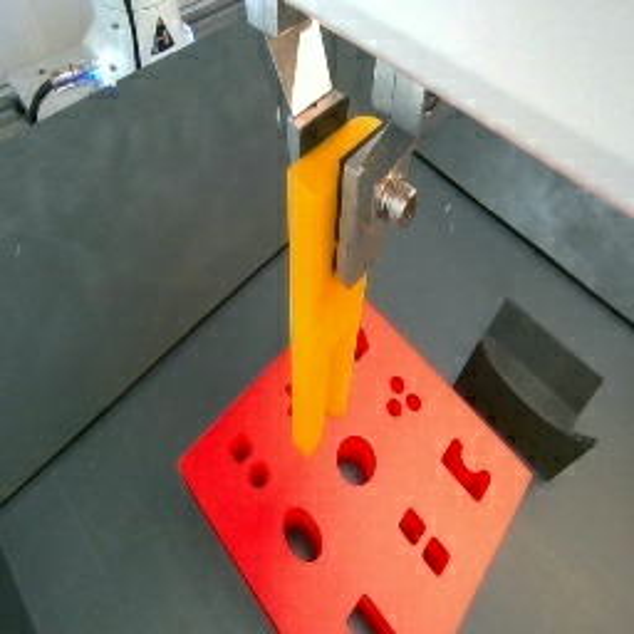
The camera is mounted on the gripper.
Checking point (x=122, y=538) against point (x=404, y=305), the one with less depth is point (x=122, y=538).
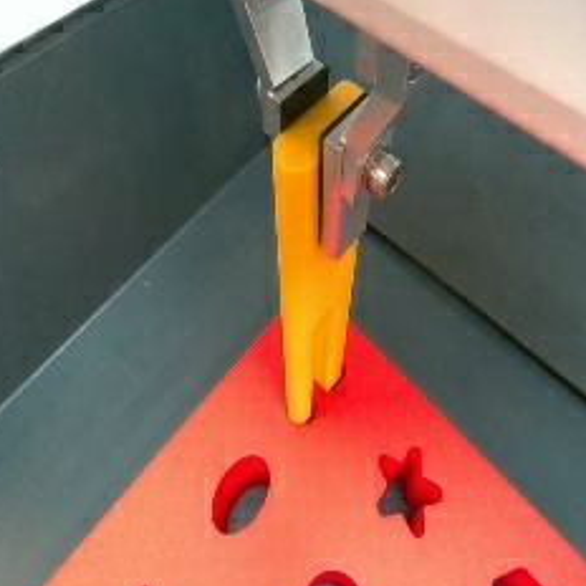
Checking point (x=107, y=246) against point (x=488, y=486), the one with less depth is point (x=488, y=486).
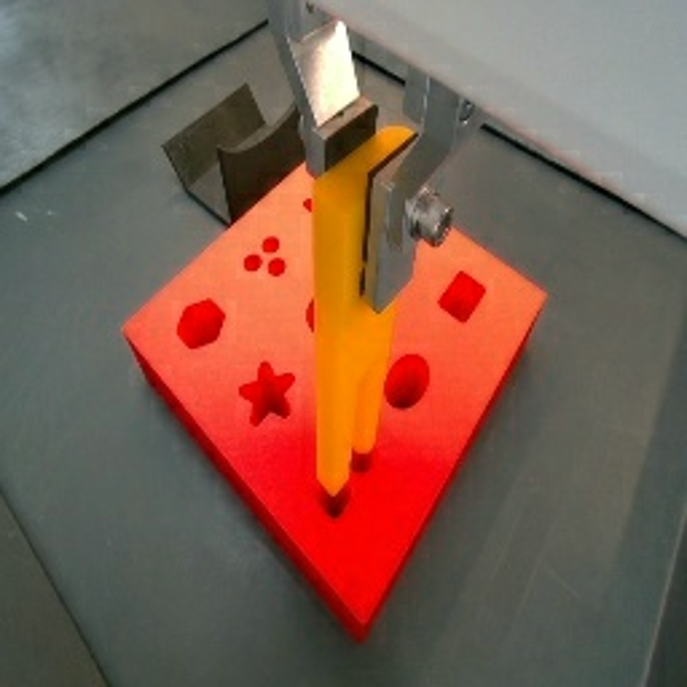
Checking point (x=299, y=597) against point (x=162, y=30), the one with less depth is point (x=299, y=597).
